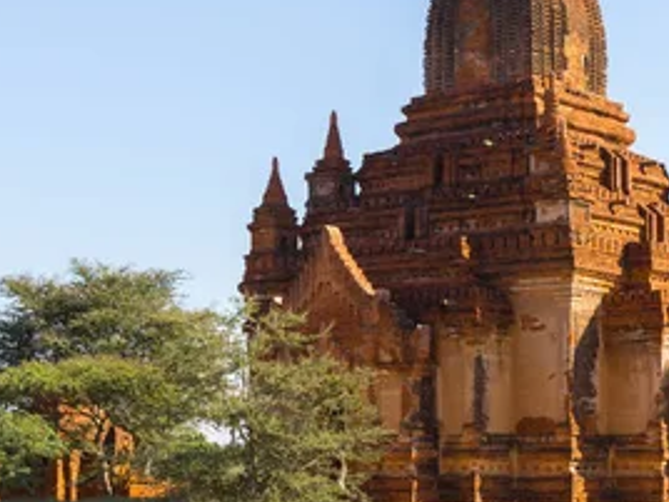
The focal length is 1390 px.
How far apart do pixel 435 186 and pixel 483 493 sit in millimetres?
8590

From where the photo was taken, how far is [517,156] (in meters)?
35.9

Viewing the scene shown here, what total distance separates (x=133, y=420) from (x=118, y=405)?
0.62 m

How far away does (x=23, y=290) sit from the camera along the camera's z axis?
4573 centimetres

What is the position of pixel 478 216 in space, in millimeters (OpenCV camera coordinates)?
(3689, -898, 35706)

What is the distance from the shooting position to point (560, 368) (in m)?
33.0

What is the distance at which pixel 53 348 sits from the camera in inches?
1762

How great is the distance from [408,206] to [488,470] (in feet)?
25.4

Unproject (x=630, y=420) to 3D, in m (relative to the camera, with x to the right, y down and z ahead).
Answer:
(7.15, 4.12, 33.39)

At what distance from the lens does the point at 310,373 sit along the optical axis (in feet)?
82.9

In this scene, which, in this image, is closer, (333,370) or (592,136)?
(333,370)

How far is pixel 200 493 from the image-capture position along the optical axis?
25.2m

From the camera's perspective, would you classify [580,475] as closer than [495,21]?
Yes

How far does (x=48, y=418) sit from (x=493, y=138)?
1641 centimetres

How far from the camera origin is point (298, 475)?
80.6 feet

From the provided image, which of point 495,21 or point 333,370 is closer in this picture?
point 333,370

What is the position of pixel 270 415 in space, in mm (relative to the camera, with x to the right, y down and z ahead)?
(-1088, 2856, 24555)

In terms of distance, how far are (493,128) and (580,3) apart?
5415 mm

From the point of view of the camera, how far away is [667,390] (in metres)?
33.2

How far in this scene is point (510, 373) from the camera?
33917 mm

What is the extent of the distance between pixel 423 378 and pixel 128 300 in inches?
549
